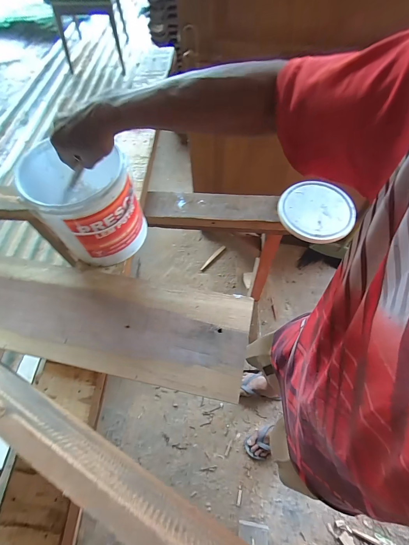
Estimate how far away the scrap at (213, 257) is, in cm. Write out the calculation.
Edge pixels: (200, 271), (225, 246)
Physical size ≈ 19.9 cm
Size in pixels = √((225 - 200)² + (271 - 246)²) = 35 px
Focal length ≈ 270 px
Distance from the camera = focal length × physical size / size in pixels = 270 × 19.9 / 35 = 153.5 cm
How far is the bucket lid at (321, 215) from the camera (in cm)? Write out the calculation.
Edge pixels: (277, 211), (356, 211)
Physical size ≈ 19.2 cm
Size in pixels = 356 - 277 = 79 px
Distance from the camera = focal length × physical size / size in pixels = 270 × 19.2 / 79 = 65.6 cm
